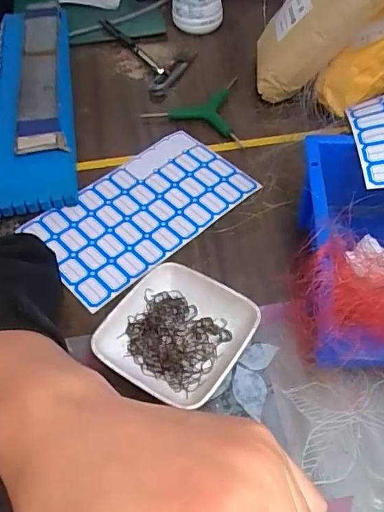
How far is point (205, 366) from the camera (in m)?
0.340
